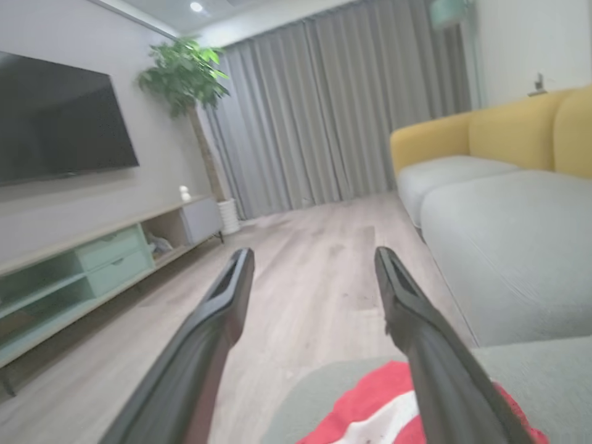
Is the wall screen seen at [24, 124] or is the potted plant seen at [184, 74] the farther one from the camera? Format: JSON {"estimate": "potted plant"}
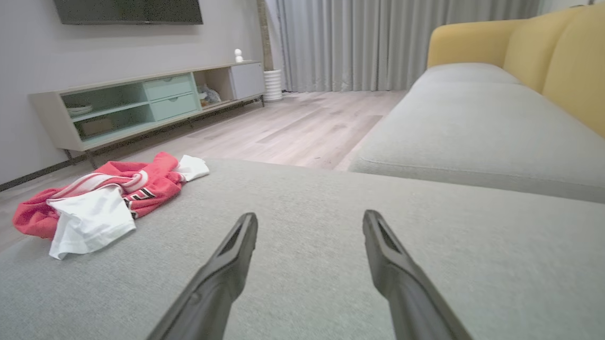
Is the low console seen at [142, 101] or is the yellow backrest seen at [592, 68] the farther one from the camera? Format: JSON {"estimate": "low console"}
